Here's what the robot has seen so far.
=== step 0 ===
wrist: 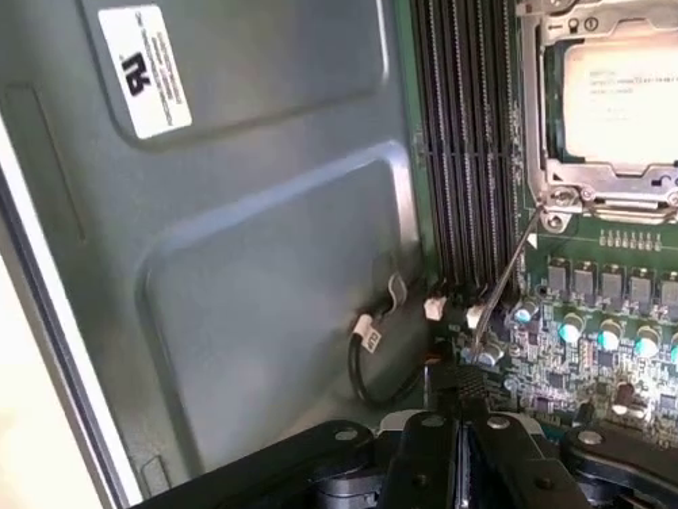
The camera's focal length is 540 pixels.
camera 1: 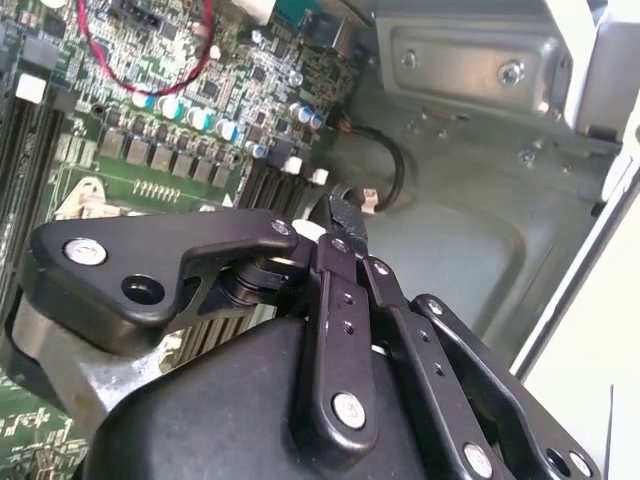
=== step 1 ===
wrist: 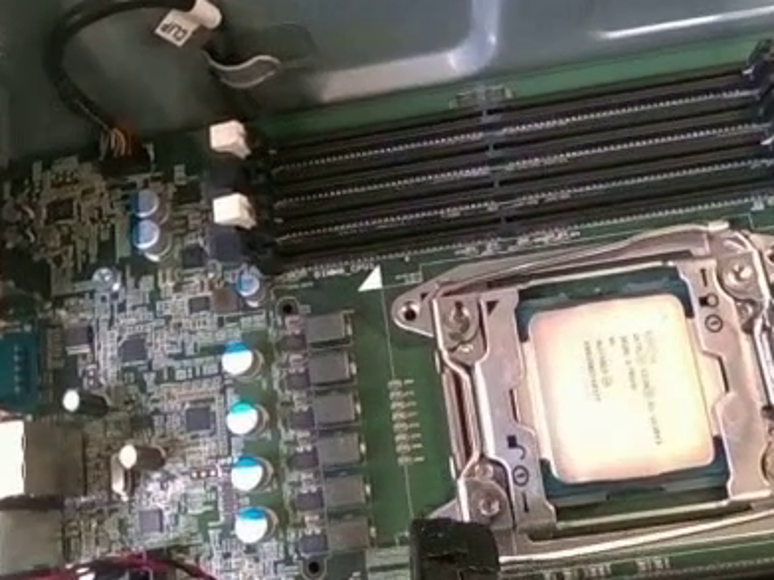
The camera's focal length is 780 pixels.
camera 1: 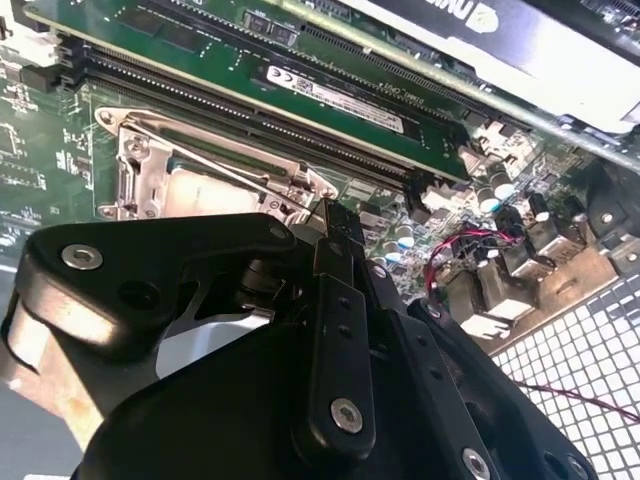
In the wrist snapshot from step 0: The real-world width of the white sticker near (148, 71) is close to 15 mm.
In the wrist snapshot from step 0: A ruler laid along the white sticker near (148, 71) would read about 30 mm.
